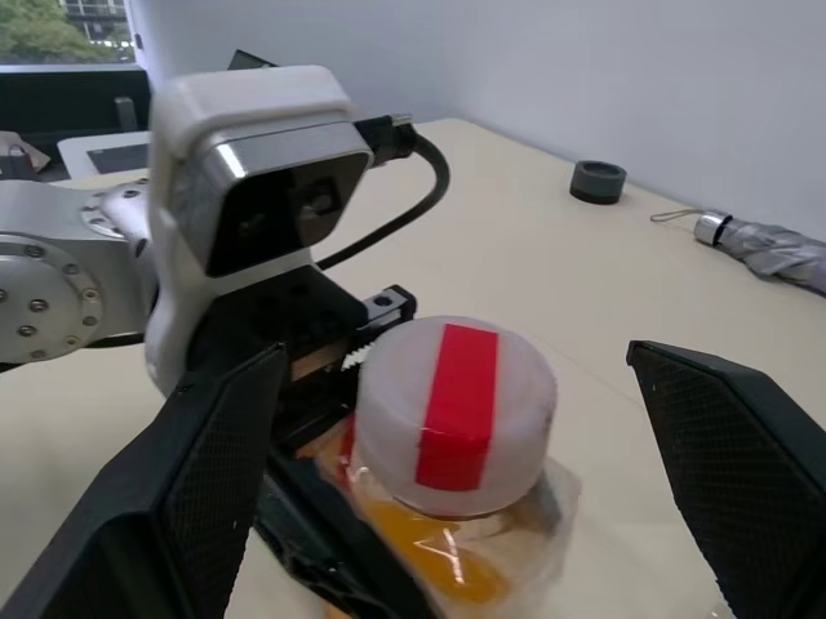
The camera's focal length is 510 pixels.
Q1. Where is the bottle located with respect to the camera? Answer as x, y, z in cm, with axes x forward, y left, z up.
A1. (8.6, -0.7, -2.7)

